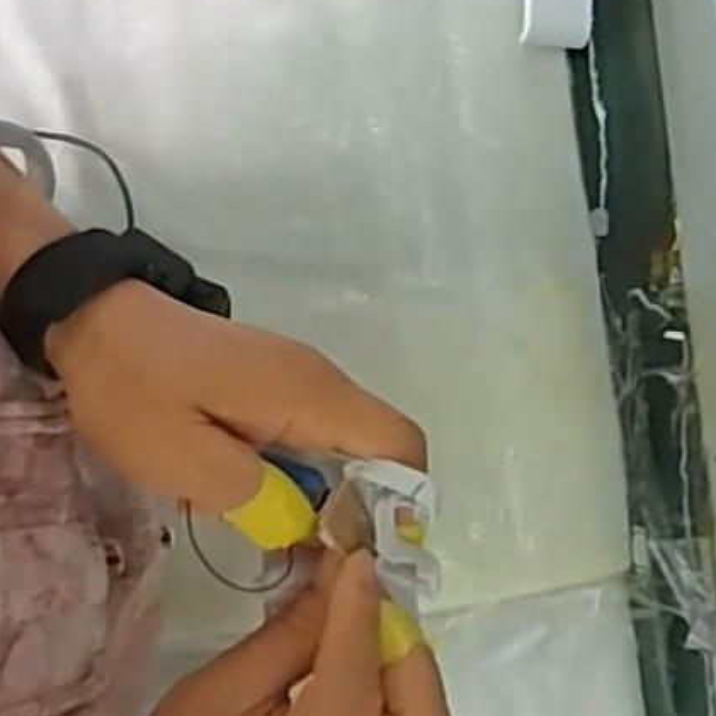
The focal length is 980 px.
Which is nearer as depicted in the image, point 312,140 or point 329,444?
point 329,444

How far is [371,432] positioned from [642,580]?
0.275 m

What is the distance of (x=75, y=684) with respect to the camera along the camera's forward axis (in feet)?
1.064

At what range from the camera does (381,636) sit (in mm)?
307

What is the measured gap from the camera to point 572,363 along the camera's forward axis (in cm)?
52.0

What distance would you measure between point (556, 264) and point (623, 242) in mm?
46

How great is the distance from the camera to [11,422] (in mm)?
306

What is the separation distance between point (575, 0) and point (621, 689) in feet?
1.214

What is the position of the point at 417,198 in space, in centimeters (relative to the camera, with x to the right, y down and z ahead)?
(3.3, -9.1, 54.2)

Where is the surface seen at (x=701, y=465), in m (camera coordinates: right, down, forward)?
(0.182, 0.054, 0.538)

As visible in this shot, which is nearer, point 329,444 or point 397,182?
point 329,444

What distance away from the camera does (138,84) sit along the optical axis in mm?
546

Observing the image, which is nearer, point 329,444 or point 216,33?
point 329,444

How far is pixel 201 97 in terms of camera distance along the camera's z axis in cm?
54.5

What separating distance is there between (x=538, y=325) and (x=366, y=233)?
105 mm

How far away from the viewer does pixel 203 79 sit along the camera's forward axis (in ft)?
1.790

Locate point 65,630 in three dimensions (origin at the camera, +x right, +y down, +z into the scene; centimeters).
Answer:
(-9.4, 8.6, 32.3)

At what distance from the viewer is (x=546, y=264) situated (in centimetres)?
53.1

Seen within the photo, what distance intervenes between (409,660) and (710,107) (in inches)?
15.48

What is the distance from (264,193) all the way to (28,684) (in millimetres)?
307

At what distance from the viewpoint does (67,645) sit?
32.2 cm
